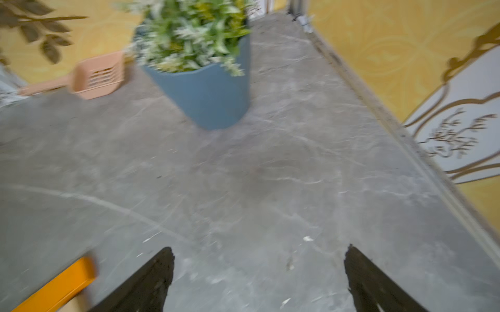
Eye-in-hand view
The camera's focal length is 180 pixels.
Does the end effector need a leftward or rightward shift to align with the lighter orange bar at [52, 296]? left
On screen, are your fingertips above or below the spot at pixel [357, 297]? above
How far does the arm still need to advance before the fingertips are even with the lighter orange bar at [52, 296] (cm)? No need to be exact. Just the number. 5
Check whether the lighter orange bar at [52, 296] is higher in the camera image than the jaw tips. no
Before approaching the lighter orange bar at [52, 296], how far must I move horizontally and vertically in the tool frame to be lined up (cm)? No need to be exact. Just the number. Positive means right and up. (-24, -14)
